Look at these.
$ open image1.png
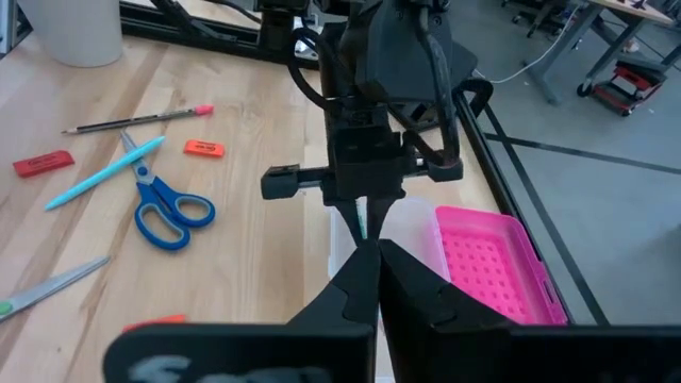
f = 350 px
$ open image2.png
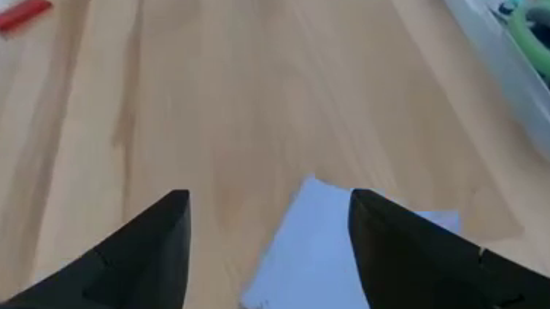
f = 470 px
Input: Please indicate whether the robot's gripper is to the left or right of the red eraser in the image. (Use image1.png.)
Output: right
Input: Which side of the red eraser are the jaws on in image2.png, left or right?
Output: right
